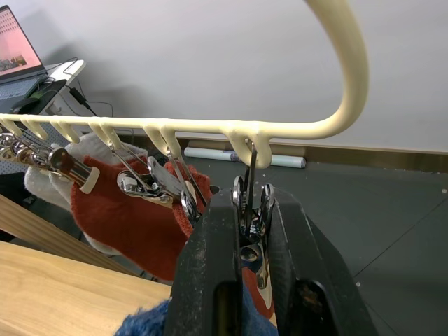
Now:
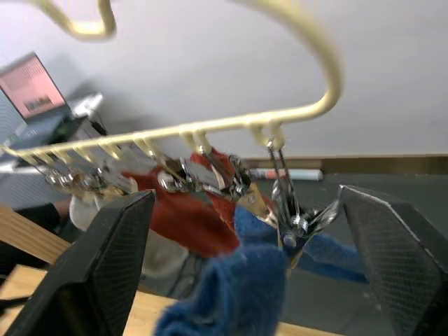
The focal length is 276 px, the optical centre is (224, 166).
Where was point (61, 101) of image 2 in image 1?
[37, 63]
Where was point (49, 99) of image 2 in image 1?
[23, 59]
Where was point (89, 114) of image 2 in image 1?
[68, 80]
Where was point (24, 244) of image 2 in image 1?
out of view
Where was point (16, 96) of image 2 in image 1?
out of view
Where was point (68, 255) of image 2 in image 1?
on the gripper
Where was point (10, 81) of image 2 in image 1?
out of view
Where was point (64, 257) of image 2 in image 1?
on the gripper
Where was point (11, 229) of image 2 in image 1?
out of view
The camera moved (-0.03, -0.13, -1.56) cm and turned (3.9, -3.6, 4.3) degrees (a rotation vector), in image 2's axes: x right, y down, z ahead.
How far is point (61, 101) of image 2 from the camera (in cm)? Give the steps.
In image 1: (37, 63)
Lens distortion: small
Without the rotation = (37, 63) rotated by (-3.9, 3.6, -4.3) degrees = (59, 100)
Disparity in x = 59 − 61 = -2 px, too small to triangulate
Depth by eye ≈ 111.2 cm
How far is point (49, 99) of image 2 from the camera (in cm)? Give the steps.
In image 1: (23, 59)
Lens distortion: small
Without the rotation = (23, 59) rotated by (-3.9, 3.6, -4.3) degrees = (46, 98)
Disparity in x = 46 − 49 = -3 px, too small to triangulate
Depth by eye ≈ 112.8 cm
